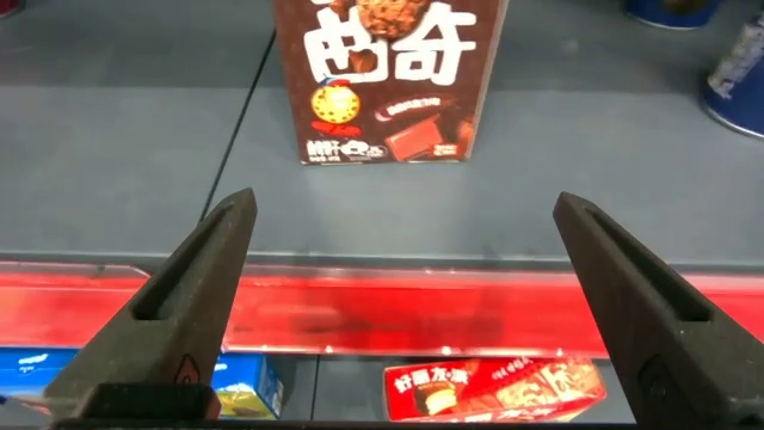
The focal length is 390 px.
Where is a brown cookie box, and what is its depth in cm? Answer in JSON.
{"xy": [404, 51], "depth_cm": 16.1}
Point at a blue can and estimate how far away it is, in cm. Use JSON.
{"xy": [733, 91], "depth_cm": 22.2}
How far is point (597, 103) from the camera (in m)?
0.243
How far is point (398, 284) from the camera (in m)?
0.164
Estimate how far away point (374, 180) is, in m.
0.204
